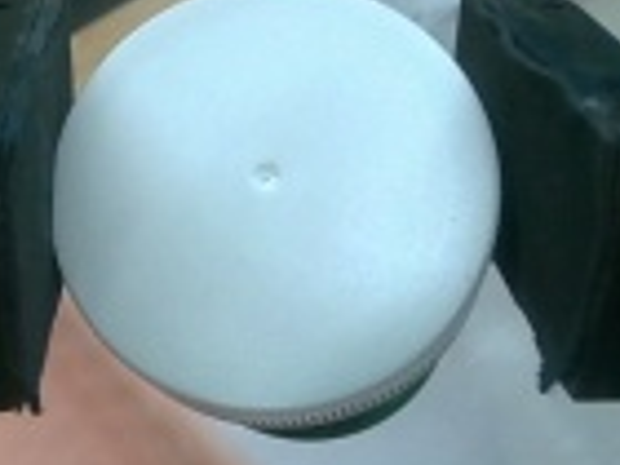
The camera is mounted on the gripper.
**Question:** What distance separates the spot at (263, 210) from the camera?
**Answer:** roughly 0.082 m

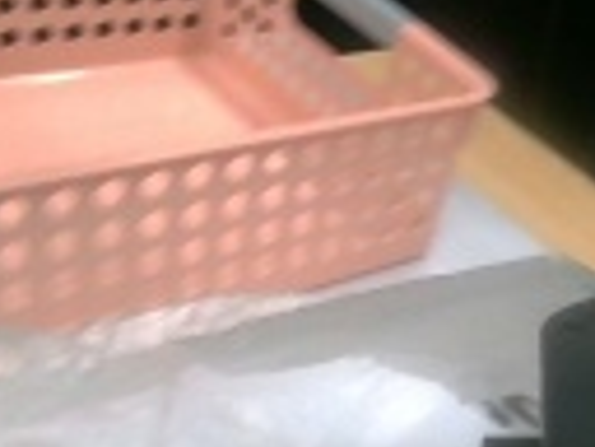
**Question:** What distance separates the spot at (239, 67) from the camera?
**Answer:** roughly 0.555 m

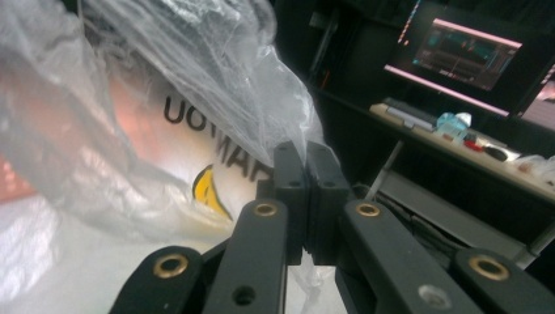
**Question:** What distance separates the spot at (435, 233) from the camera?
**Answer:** roughly 1.807 m

